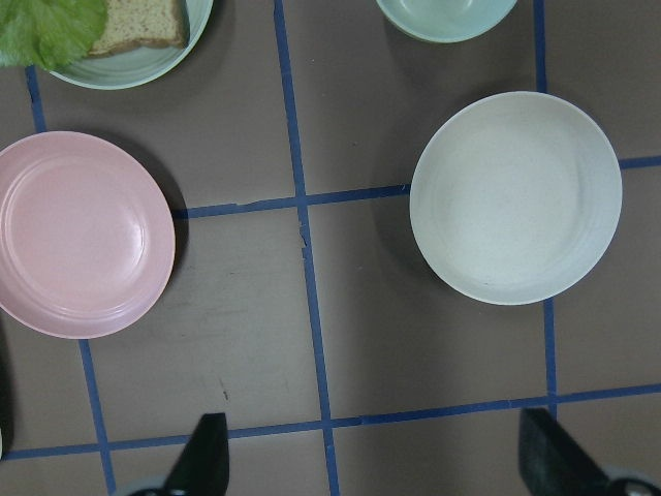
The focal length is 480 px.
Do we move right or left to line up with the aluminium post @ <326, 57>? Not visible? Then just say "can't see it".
can't see it
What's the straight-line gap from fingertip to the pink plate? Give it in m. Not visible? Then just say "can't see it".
My estimate: 0.416 m.
